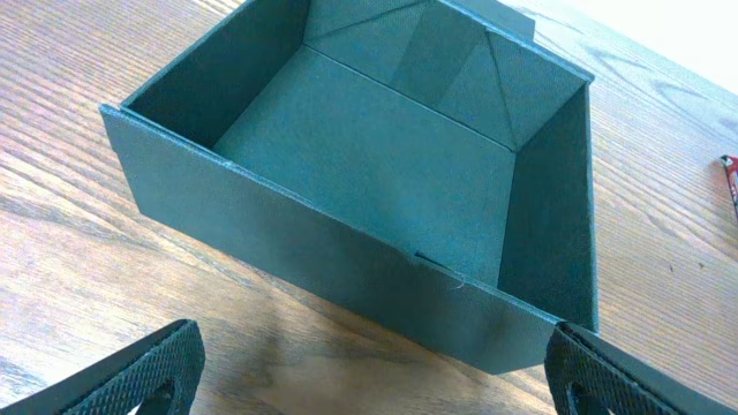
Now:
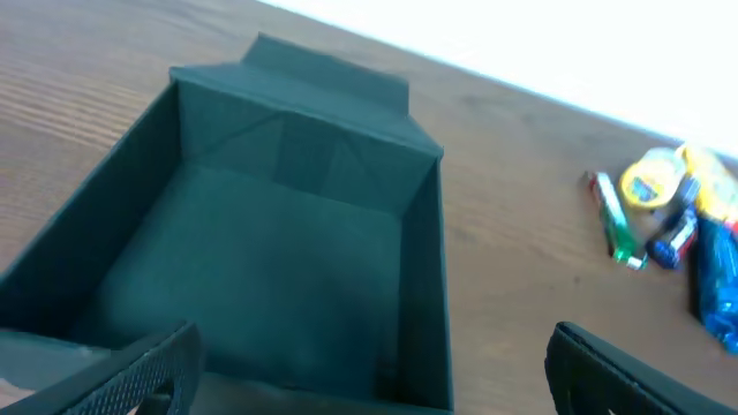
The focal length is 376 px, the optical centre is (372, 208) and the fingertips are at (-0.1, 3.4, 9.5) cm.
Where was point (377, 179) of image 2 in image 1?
[506, 98]
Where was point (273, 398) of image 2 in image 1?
[406, 260]
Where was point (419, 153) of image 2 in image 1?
[565, 73]
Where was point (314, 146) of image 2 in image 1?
[449, 46]
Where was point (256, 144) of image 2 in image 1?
[385, 35]
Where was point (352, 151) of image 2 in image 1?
[490, 58]
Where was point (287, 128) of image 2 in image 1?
[425, 19]
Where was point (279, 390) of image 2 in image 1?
[410, 254]
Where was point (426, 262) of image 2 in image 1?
[558, 188]
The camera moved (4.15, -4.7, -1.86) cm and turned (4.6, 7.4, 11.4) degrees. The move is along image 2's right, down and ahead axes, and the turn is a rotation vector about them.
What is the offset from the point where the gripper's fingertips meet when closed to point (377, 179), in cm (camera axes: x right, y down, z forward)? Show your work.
Match in image 1: (506, 98)
Lens distortion: small
Without the rotation = (506, 98) rotated by (-4.6, -7.4, -11.4) degrees = (432, 115)
Shift in y = 115 - 179 = -64 px
Pixels from centre = 115 - 208 = -93 px
Depth = (focal length · move down - pixels from centre · move ahead) / shift = (376 · (-4.7) - (-93) · (-1.86)) / (-64) = (-1767.2 - 172.98) / (-64) = -1940.18 / (-64) = 30.3 cm
Right of the camera = (x - centre x) · depth / focal length = (377 - 372) · 30.3 / 376 = 0.4 cm
Down from the camera = (y - centre y) · depth / focal length = (179 - 208) · 30.3 / 376 = -2.3 cm
Offset = (right, down, depth) - fingertips = (0.4, -2.3, 30.3) - (-0.1, 3.4, 9.5) = (0.5, -5.7, 20.8) cm
If I closed now, would that point be between the fingertips? no
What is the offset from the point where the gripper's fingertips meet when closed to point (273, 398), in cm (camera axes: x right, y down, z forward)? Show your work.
Match in image 1: (406, 260)
Lens distortion: small
Without the rotation = (406, 260) rotated by (-4.6, -7.4, -11.4) degrees = (370, 288)
Shift in y = 288 - 398 = -110 px
Pixels from centre = 288 - 208 = 80 px
Depth = (focal length · move down - pixels from centre · move ahead) / shift = (376 · (-4.7) - 80 · (-1.86)) / (-110) = (-1767.2 - (-148.8)) / (-110) = -1618.4 / (-110) = 14.7 cm
Right of the camera = (x - centre x) · depth / focal length = (273 - 372) · 14.7 / 376 = -3.9 cm
Down from the camera = (y - centre y) · depth / focal length = (398 - 208) · 14.7 / 376 = 7.4 cm
Offset = (right, down, depth) - fingertips = (-3.9, 7.4, 14.7) - (-0.1, 3.4, 9.5) = (-3.8, 4.0, 5.2) cm
If I closed now, would that point be between the fingertips? no
